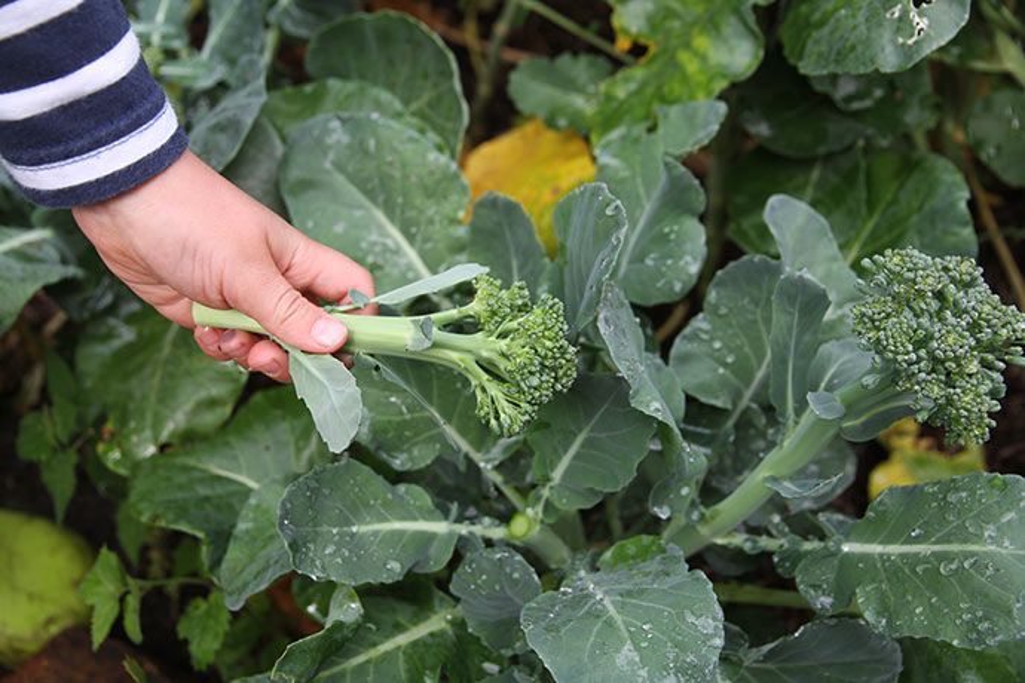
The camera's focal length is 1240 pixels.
the broccoli stem at (782, 466)/the large green leaf at (859, 201) closer to camera: the broccoli stem
the broccoli at (479, 346) end-to-end length: 15.3 centimetres
the broccoli at (479, 346) grasp width: 5.8 centimetres
